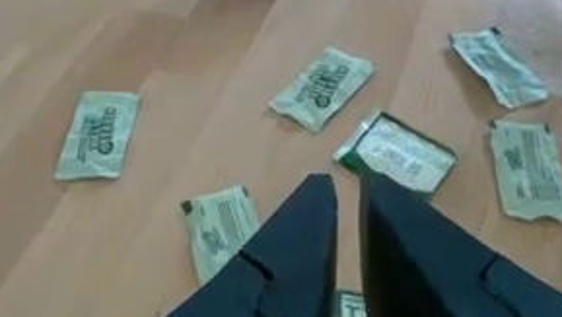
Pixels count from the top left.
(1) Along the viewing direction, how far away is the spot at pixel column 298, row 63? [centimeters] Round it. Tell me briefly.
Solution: 37 centimetres from the camera.
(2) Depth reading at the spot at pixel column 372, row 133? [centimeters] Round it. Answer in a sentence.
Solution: I'd say 34 centimetres.
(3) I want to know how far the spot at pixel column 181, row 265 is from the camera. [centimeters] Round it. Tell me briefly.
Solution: About 29 centimetres.
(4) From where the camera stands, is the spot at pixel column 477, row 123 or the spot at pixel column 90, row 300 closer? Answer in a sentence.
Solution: Pretty sure it's the spot at pixel column 90, row 300.
